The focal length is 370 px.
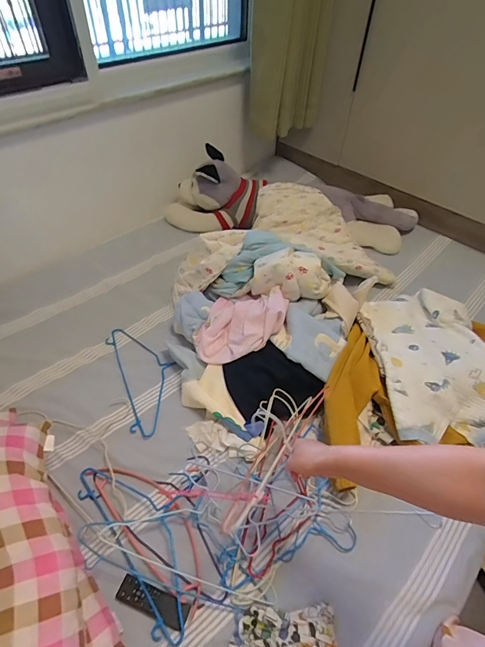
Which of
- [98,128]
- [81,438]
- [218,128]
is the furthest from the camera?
[218,128]

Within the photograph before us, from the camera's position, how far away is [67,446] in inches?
34.34

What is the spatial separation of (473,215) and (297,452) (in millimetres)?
1197

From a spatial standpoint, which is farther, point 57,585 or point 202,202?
point 202,202

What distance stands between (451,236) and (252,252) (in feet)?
2.730

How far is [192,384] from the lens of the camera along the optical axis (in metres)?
0.951

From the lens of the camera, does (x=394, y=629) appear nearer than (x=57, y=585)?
No

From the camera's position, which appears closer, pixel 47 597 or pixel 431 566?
pixel 47 597

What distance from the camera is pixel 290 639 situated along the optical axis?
2.085ft

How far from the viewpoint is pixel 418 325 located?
3.390 ft

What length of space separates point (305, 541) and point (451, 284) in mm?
1062

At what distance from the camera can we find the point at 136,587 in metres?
0.695

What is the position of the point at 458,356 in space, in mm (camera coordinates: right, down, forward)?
(555, 85, 947)

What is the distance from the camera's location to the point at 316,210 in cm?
132.2

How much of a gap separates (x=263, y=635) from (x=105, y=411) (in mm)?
570

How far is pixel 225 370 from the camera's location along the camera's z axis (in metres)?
0.948

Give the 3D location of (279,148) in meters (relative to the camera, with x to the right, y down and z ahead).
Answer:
(0.162, -0.763, 1.609)

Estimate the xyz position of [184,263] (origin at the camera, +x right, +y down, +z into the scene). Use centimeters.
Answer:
(-18.1, -18.7, 114.4)

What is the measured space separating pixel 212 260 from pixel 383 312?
513 mm

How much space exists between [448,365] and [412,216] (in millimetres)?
692

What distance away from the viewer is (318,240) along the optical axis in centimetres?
128.4

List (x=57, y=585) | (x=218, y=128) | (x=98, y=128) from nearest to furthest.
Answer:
(x=57, y=585) < (x=98, y=128) < (x=218, y=128)

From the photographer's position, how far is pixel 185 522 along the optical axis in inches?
30.48
